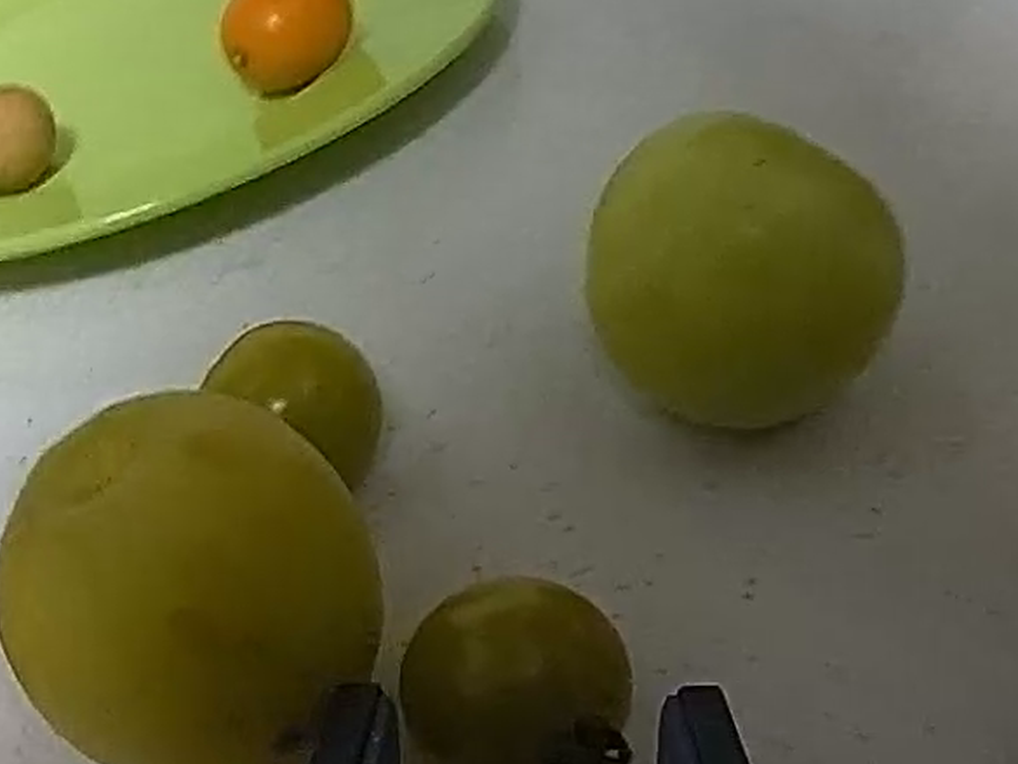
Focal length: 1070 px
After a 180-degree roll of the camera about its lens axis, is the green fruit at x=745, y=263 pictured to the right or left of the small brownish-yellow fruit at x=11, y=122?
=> Left.
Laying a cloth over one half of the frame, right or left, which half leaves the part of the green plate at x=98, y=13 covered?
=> Left.
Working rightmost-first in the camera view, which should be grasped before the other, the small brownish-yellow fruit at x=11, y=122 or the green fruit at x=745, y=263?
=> The green fruit.
